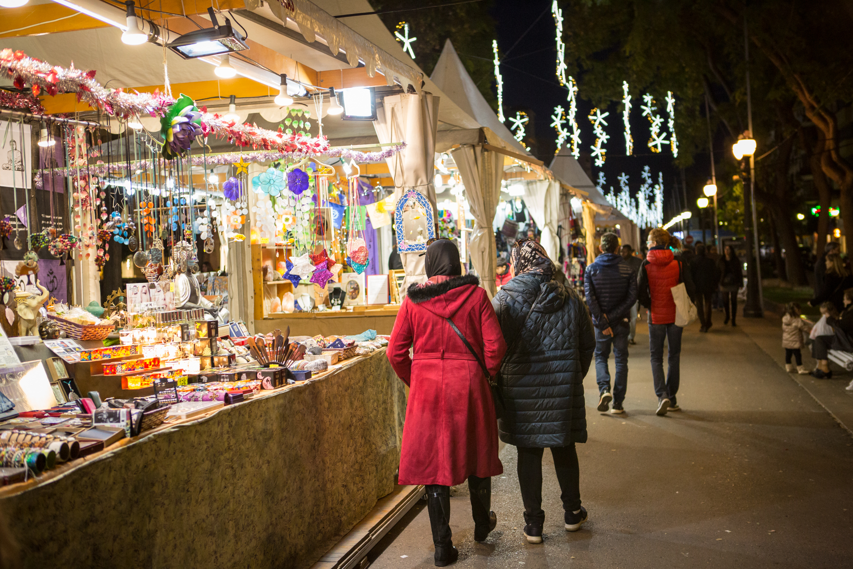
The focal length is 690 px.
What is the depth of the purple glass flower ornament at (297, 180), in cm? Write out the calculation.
Opposite edges: (297, 168), (297, 195)
Real size ≈ 25.4 cm
Size in the image = 195 - 168 = 27 px
Distance = focal length * real size / size in the image = 690 * 25.4 / 27 = 649.1 cm
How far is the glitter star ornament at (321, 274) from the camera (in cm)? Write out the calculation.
Opposite edges: (328, 260), (314, 283)
Real size ≈ 27.6 cm
Size in the image = sqrt((328 - 314)^2 + (283 - 260)^2) = 27 px
Distance = focal length * real size / size in the image = 690 * 27.6 / 27 = 705.3 cm
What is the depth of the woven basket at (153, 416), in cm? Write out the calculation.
Opposite edges: (141, 431), (170, 405)
Real size ≈ 15.9 cm
Size in the image = sqrt((170 - 141)^2 + (431 - 405)^2) = 39 px
Distance = focal length * real size / size in the image = 690 * 15.9 / 39 = 281.3 cm
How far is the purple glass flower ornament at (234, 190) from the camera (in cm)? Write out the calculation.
Opposite edges: (233, 176), (233, 200)
Real size ≈ 22.1 cm
Size in the image = 200 - 176 = 24 px
Distance = focal length * real size / size in the image = 690 * 22.1 / 24 = 635.4 cm
